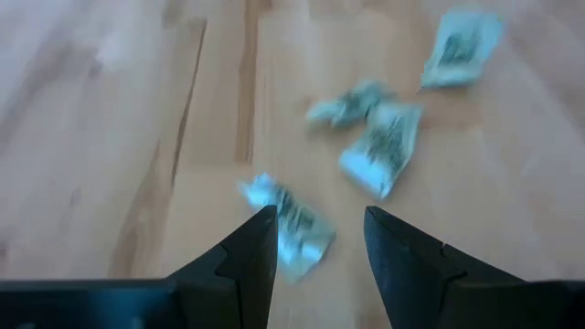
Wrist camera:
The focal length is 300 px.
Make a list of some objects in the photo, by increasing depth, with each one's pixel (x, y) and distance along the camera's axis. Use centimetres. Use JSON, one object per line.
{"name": "light green candy packet", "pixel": [304, 237], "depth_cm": 13.2}
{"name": "light green candy packet", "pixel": [377, 159], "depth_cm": 14.9}
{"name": "light green candy packet", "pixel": [354, 106], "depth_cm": 16.9}
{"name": "light green candy packet", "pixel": [465, 40], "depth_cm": 18.2}

